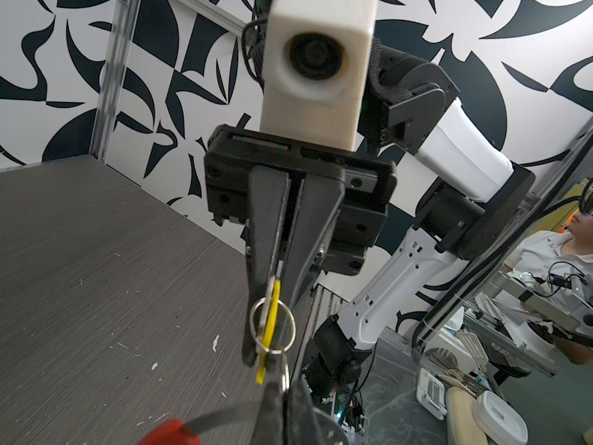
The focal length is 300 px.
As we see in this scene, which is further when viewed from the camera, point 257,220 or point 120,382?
point 120,382

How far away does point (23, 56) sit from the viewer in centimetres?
58.2

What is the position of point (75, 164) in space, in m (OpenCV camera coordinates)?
(-0.567, -0.139, 0.753)

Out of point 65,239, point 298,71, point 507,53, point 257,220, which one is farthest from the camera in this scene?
point 507,53

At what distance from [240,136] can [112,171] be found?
0.811 meters

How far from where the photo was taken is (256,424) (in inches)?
2.98

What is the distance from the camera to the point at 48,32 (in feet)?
1.979

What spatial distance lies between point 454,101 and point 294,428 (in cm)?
29.3

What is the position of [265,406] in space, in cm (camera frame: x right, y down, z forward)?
(-0.9, 4.8, 8.3)

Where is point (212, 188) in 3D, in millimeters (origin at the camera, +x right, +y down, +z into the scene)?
(-48, -18, 169)

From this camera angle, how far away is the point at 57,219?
58.1cm

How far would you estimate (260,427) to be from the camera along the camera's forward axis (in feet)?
0.251

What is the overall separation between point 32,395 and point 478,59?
888 millimetres

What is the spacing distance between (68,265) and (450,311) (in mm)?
834

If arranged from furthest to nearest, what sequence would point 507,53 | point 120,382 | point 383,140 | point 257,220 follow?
point 507,53, point 120,382, point 383,140, point 257,220

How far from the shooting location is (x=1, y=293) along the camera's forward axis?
41.9 centimetres

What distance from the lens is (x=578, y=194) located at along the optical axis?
0.632 meters

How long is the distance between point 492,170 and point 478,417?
536mm

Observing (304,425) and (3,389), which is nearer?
(304,425)

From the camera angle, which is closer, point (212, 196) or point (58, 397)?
point (212, 196)

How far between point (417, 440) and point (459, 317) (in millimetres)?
411

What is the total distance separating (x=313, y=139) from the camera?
158 millimetres

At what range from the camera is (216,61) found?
0.733 m
